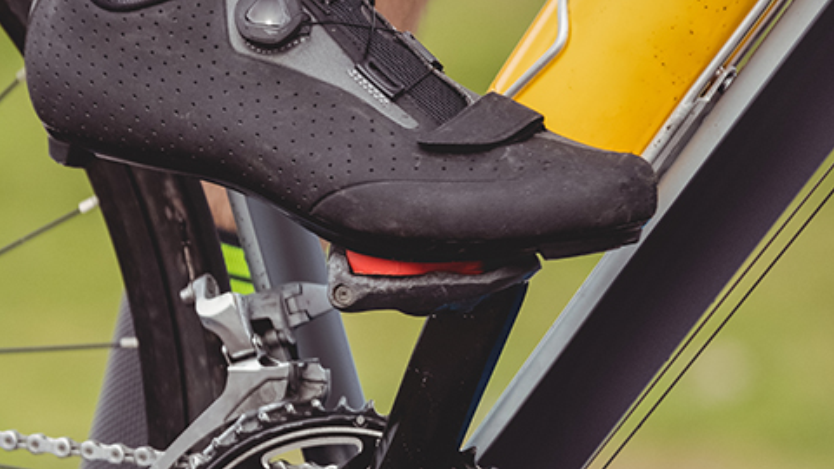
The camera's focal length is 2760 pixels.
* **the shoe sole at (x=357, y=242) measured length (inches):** 9
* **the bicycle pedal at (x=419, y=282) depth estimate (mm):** 1140
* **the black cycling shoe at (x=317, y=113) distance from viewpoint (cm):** 114
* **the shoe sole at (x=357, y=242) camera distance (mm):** 1135
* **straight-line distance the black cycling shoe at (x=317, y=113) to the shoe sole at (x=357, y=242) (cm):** 6
